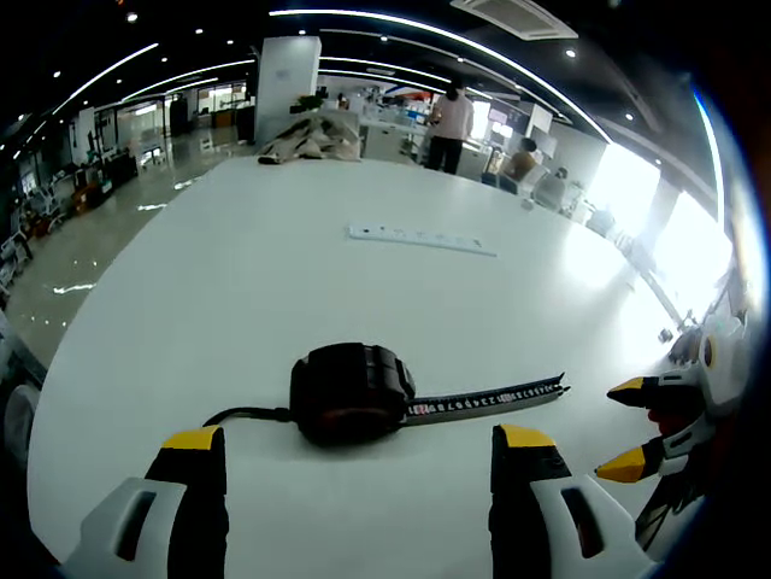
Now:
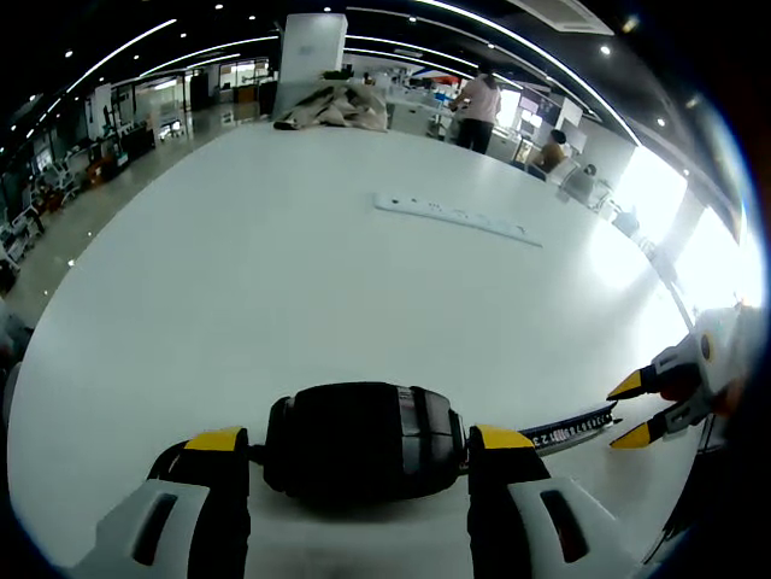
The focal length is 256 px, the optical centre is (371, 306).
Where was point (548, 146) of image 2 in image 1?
[519, 154]
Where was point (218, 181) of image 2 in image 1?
[218, 218]
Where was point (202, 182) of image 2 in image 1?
[203, 219]
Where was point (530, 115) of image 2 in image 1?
[500, 126]
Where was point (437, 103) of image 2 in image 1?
[410, 120]
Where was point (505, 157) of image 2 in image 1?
[476, 171]
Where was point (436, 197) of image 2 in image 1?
[405, 222]
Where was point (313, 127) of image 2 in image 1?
[293, 160]
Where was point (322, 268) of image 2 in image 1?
[316, 290]
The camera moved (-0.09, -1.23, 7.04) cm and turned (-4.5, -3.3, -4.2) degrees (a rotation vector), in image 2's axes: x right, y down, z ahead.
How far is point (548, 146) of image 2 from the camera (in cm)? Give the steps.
In image 1: (519, 154)
Lens distortion: too large to triangulate
Depth by eye ≈ 208.8 cm
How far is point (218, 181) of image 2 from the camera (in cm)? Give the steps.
In image 1: (218, 218)
Lens distortion: too large to triangulate
Depth by eye ≈ 32.7 cm
